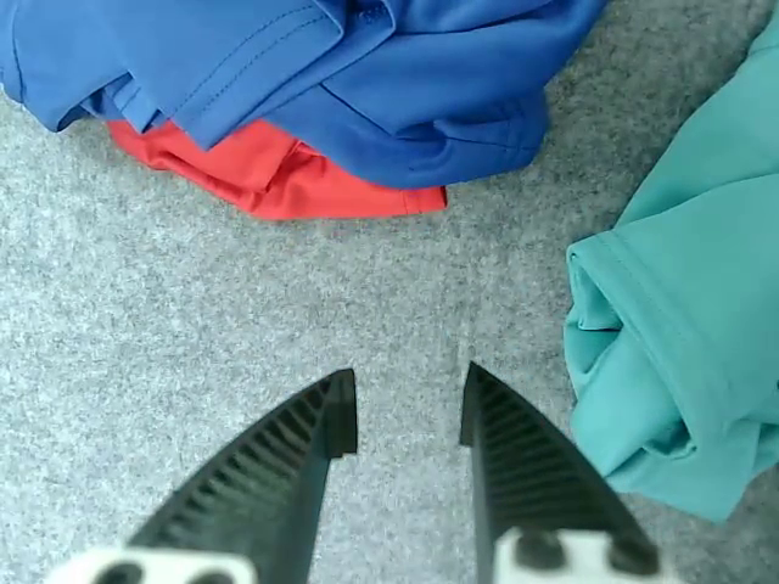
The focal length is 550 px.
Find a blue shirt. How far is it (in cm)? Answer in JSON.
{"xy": [420, 91], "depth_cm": 19.2}
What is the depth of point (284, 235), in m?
0.26
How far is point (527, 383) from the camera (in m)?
0.25
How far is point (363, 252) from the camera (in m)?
0.25
